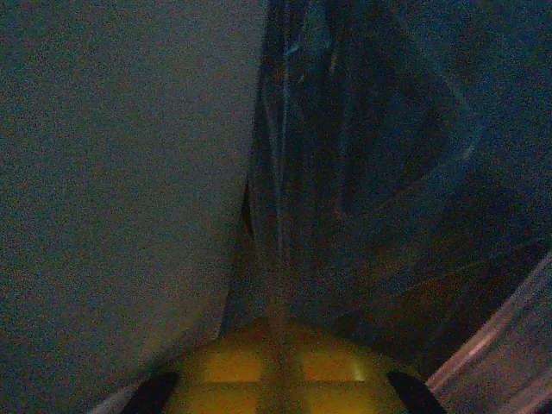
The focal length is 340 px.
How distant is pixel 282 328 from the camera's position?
0.083 metres

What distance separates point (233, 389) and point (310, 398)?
0.044ft

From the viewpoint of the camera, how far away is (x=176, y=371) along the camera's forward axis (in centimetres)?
6.4

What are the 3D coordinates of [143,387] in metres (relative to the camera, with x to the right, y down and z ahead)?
(-0.024, 0.031, 0.059)

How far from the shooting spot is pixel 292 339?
76 millimetres

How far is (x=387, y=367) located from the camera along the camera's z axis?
0.064 meters

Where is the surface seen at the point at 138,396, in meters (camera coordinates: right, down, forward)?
(-0.024, 0.032, 0.057)

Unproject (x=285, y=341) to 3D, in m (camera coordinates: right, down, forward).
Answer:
(0.002, 0.029, 0.075)

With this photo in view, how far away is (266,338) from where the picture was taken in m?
0.077

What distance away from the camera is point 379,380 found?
0.060 metres

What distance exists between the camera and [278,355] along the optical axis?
0.227ft

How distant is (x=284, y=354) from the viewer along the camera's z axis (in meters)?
0.070

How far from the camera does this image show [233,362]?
7.1 centimetres

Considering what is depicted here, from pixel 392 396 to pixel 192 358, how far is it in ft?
0.126
